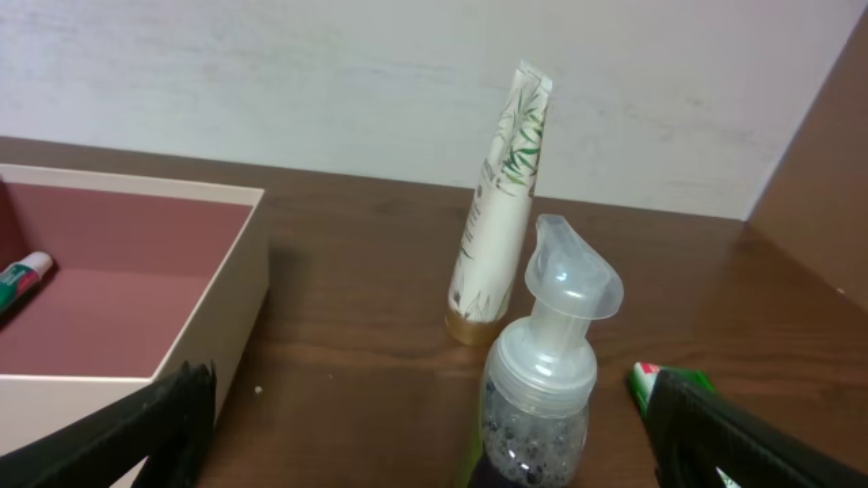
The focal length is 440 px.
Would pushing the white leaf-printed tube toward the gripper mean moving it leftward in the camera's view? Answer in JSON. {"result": "yes"}
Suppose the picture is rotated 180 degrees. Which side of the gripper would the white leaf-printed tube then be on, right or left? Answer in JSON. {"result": "left"}
